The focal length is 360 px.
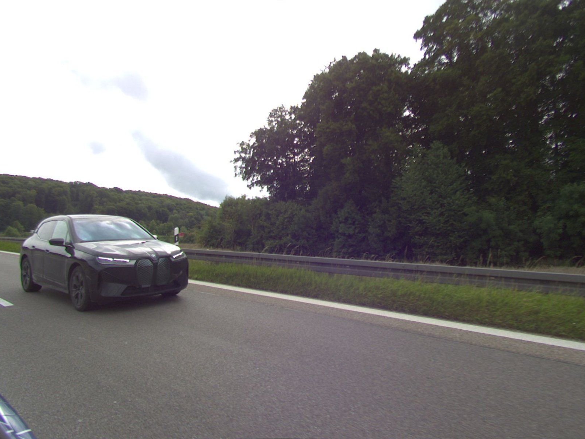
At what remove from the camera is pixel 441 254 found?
135ft

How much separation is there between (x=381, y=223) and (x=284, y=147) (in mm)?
26737

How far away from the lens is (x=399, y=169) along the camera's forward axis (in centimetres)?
4496

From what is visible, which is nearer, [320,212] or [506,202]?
[506,202]

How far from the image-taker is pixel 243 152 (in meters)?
67.6

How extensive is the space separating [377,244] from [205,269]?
1469 inches

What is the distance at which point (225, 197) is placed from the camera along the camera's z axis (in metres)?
64.9

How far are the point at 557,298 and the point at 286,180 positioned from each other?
196ft

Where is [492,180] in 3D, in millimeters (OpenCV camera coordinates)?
(21728, -4090, 40253)

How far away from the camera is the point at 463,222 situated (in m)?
41.1

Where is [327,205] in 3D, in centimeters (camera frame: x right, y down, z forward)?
(482, -185, 5100)

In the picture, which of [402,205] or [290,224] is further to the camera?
[290,224]

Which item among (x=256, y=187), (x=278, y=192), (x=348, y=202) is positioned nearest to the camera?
(x=348, y=202)

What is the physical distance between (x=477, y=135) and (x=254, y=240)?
107 feet

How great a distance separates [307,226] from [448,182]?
19402 mm

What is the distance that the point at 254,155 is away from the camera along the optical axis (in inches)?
2630

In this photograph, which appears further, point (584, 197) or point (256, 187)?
point (256, 187)

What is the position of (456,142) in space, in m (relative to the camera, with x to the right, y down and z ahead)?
(19.59, -8.94, 44.12)

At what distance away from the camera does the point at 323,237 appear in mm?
51186

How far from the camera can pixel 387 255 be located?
44624mm

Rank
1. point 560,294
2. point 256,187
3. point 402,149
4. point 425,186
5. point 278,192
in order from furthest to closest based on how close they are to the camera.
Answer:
point 256,187 > point 278,192 > point 402,149 > point 425,186 > point 560,294

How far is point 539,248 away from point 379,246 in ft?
56.0

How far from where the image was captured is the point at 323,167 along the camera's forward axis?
5975 cm
